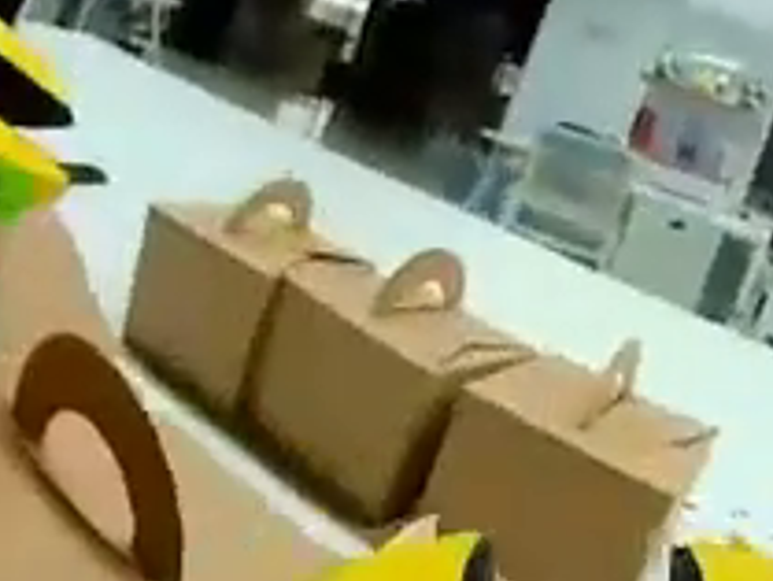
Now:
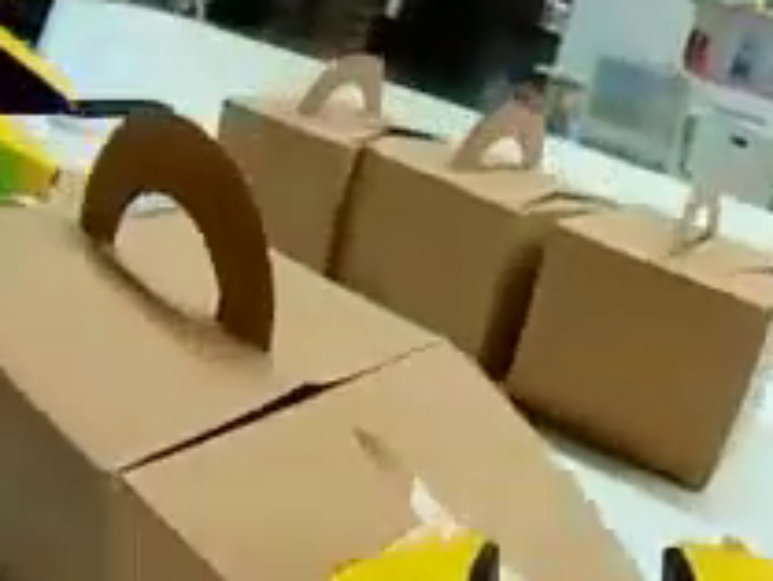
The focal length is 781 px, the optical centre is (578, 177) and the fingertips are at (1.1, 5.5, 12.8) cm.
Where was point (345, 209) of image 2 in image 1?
[263, 331]
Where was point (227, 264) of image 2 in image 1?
[139, 494]
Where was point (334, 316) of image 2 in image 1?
[240, 518]
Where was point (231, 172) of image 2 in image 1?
[136, 402]
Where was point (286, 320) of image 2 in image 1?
[194, 549]
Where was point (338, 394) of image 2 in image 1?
out of view
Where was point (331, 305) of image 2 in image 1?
[237, 499]
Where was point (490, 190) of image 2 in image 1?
[406, 342]
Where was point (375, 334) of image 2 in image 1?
[277, 542]
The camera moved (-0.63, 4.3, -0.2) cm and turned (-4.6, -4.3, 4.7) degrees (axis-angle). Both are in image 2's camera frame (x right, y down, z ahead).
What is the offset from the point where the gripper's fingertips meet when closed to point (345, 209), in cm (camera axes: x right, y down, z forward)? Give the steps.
In image 1: (263, 331)
Lens distortion: too large to triangulate
Depth ≈ 36.4 cm
Right of the camera ≈ -11.2 cm
Down from the camera ≈ 1.5 cm
From the fingertips = (right, down, depth) - fingertips = (-11.2, 1.5, 36.4) - (1.1, 5.5, 12.8) = (-12.3, -4.0, 23.6) cm
Would closing now pinch that exact spot? no
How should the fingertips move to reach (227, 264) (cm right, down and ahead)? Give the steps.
In image 1: (139, 494)
Lens distortion: too large to triangulate
Depth ≈ 14.2 cm
Right of the camera ≈ -6.9 cm
Down from the camera ≈ 1.7 cm
From the fingertips = (right, down, depth) - fingertips = (-6.9, 1.7, 14.2) - (1.1, 5.5, 12.8) = (-8.0, -3.8, 1.4) cm
Would closing now pinch that exact spot? no
